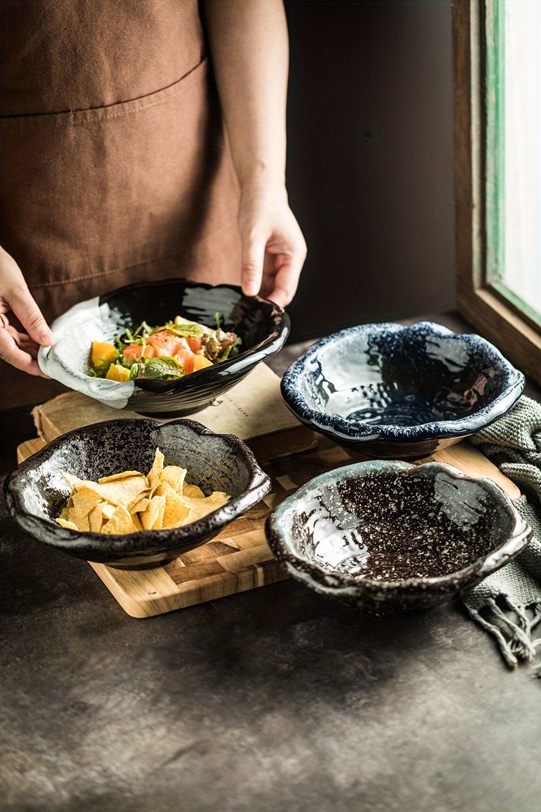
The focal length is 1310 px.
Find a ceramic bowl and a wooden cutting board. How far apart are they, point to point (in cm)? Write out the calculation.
Ceramic bowl: pixel (138, 455), depth ~ 110.5 cm
Wooden cutting board: pixel (245, 534), depth ~ 108.0 cm
Gap across the image ~ 11.1 cm
Depth gap = 110.5 - 108.0 = 2.5 cm
Total distance = sqrt(gap across the image**2 + depth gap**2) = sqrt(11.1**2 + 2.5**2) = 11.4 cm
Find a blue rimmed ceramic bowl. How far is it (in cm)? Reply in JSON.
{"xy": [395, 535], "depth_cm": 104.7}
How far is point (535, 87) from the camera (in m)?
1.279
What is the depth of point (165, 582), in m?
1.030
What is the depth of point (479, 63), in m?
1.340
